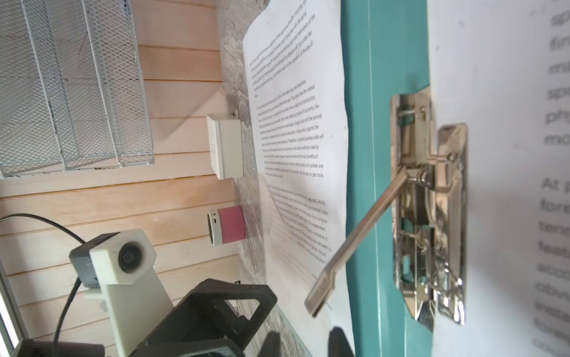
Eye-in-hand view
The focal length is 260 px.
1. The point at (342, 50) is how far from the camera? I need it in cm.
15.1 centimetres.
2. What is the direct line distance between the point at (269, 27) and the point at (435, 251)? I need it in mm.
225 millimetres.
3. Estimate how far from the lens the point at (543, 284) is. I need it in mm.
71 millimetres.
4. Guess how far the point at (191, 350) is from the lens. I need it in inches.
6.0 inches.
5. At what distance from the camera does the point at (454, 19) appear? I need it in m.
0.090 metres.
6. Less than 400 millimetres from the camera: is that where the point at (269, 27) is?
Yep.
